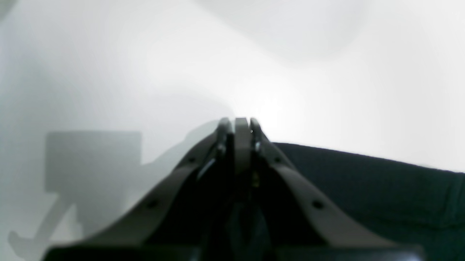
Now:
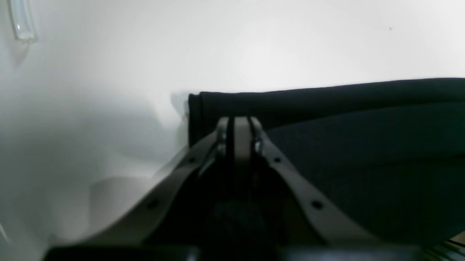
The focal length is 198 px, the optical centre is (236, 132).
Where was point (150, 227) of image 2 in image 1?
on the gripper
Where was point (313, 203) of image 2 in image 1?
on the gripper
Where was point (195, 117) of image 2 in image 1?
out of view
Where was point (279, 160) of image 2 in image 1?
on the gripper
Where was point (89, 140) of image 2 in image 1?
out of view
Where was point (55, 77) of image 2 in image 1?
out of view
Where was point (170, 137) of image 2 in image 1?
out of view
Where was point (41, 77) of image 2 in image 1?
out of view
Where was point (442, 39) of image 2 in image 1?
out of view
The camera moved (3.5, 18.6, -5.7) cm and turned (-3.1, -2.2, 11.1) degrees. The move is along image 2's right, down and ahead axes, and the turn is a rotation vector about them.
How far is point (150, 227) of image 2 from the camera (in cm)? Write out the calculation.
In image 1: it moves with the camera, so can't triangulate
Depth by eye ≈ 5.3 cm
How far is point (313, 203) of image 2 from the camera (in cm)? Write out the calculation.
In image 1: it moves with the camera, so can't triangulate
Depth by eye ≈ 6.4 cm
